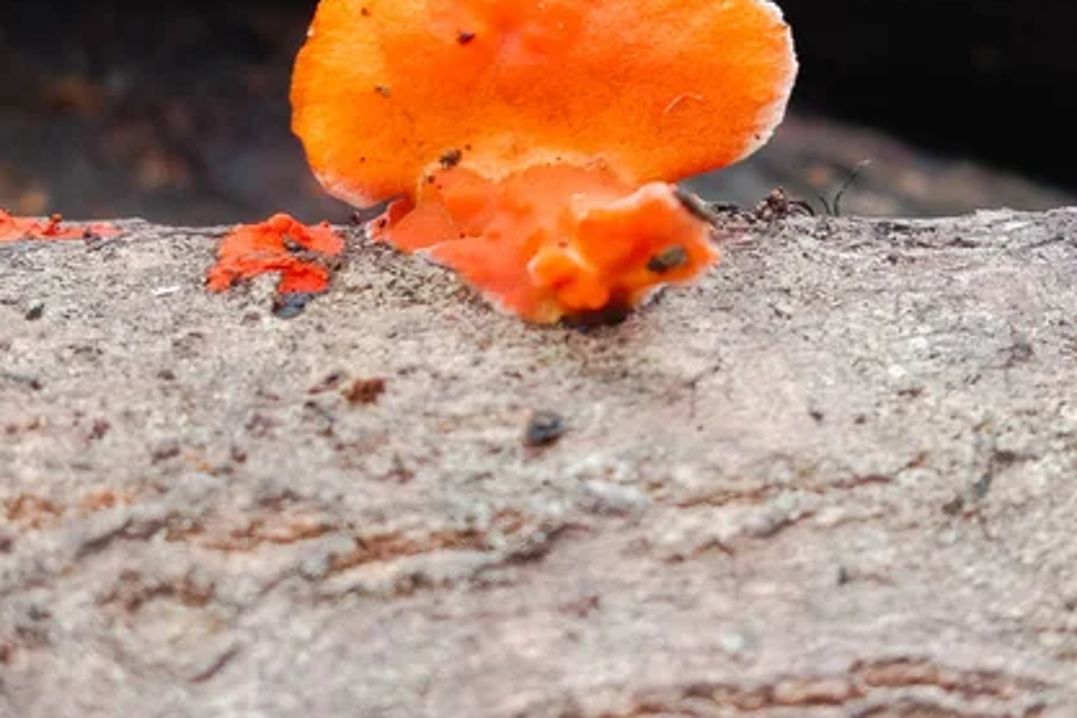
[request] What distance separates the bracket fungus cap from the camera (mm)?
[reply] roughly 185 mm
